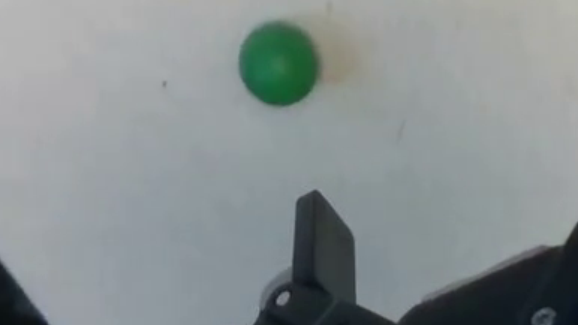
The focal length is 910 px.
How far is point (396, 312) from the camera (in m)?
0.63
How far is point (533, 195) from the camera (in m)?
0.55
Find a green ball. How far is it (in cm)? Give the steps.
Pixel: (277, 54)
Edges: (279, 21), (279, 105)
Size in pixels = 105 − 21 = 84 px
Physical size ≈ 4.3 cm
Depth = focal length × physical size / size in pixels = 910 × 4.3 / 84 = 46.6 cm
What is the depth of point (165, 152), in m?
0.56
